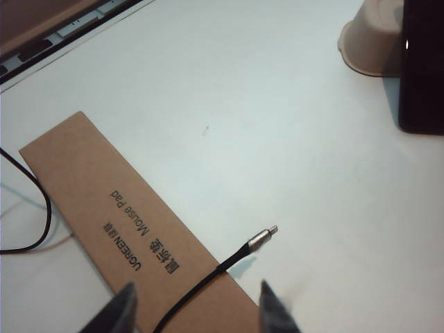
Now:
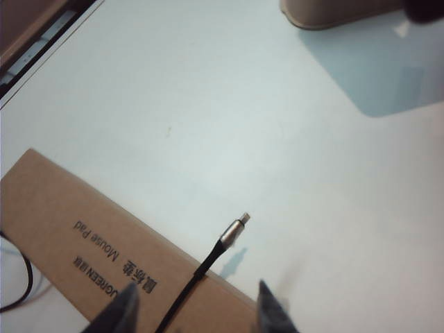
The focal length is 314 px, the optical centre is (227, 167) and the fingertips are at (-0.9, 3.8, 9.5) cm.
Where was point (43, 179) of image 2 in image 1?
[88, 143]
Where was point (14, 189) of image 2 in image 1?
[58, 143]
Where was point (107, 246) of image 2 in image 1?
[139, 221]
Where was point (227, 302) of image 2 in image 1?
[241, 300]
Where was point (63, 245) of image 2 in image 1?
[96, 208]
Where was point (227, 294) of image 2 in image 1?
[243, 293]
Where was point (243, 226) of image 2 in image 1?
[270, 236]
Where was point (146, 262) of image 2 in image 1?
[172, 245]
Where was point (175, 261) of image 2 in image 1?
[200, 252]
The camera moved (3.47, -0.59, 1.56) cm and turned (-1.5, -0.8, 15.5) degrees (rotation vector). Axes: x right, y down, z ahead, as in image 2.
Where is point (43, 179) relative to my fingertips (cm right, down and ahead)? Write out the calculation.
In image 1: (88, 143)
Lens distortion: small
Corrected for the turn = (88, 143) rotated by (1.5, 0.8, -15.5) degrees = (91, 172)
Disparity in x = 91 - 43 = 48 px
Pixels from centre = 91 - 227 = -136 px
Depth = (focal length * move right - pixels from centre * move ahead) / disparity = (314 * 3.47 - (-136) * 1.56) / 48 = (1089.58 - (-212.16)) / 48 = 1301.74 / 48 = 27.1 cm
Right of the camera = (x - centre x) * depth / focal length = (43 - 227) * 27.1 / 314 = -15.9 cm
Down from the camera = (y - centre y) * depth / focal length = (179 - 167) * 27.1 / 314 = 1.0 cm
From the fingertips = (right, down, depth) - fingertips = (-15.9, 1.0, 27.1) - (-0.9, 3.8, 9.5) = (-15.0, -2.8, 17.6) cm
Would the fingertips close on that exact spot? no
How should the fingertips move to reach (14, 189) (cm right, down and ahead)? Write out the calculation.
In image 1: (58, 143)
Lens distortion: small
Corrected for the turn = (58, 143) rotated by (1.5, 0.8, -15.5) degrees = (62, 180)
Disparity in x = 62 - 14 = 48 px
Pixels from centre = 62 - 227 = -165 px
Depth = (focal length * move right - pixels from centre * move ahead) / disparity = (314 * 3.47 - (-165) * 1.56) / 48 = (1089.58 - (-257.4)) / 48 = 1346.98 / 48 = 28.1 cm
Right of the camera ~ -18.9 cm
Down from the camera ~ 1.9 cm
From the fingertips = (right, down, depth) - fingertips = (-18.9, 1.9, 28.1) - (-0.9, 3.8, 9.5) = (-18.0, -1.9, 18.6) cm
Would the fingertips close on that exact spot? no
